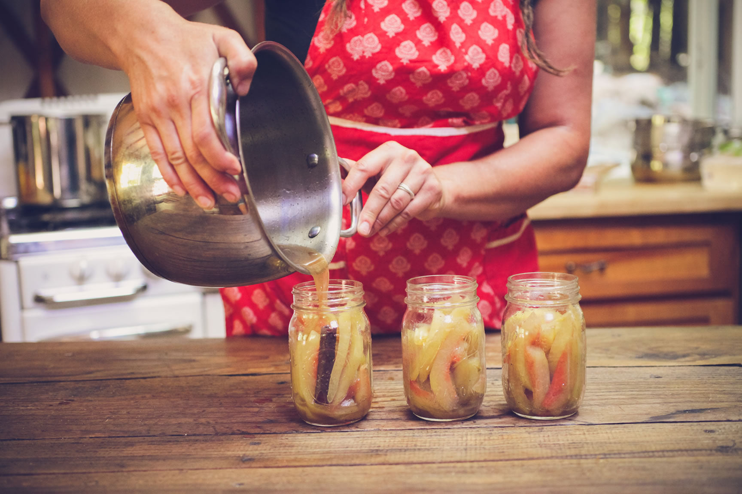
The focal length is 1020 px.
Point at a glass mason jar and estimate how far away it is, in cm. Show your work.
Location: (542, 345)
Opposite edges: (542, 272), (544, 417)
Size in the image = √((544 - 542)² + (417 - 272)²) = 145 px
Physical size ≈ 13.1 cm
Depth = focal length · physical size / size in the image = 1020 · 13.1 / 145 = 92.2 cm
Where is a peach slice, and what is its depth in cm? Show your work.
Location: (537, 373)
Opposite edges: (534, 347), (541, 407)
Size in the image = √((541 - 534)² + (407 - 347)²) = 60 px
Physical size ≈ 5.4 cm
Depth = focal length · physical size / size in the image = 1020 · 5.4 / 60 = 91.8 cm
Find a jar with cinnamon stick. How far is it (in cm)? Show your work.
Location: (330, 353)
Opposite edges: (329, 282), (333, 424)
Size in the image = √((333 - 329)² + (424 - 282)²) = 142 px
Physical size ≈ 12.9 cm
Depth = focal length · physical size / size in the image = 1020 · 12.9 / 142 = 92.7 cm
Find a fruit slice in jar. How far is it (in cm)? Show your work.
Location: (351, 354)
Opposite edges: (341, 401), (356, 310)
Size in the image = √((356 - 341)² + (401 - 310)²) = 92 px
Physical size ≈ 8.4 cm
Depth = focal length · physical size / size in the image = 1020 · 8.4 / 92 = 93.1 cm
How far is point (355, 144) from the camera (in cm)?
116.2
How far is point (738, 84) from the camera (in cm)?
260.5
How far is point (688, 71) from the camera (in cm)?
268.3
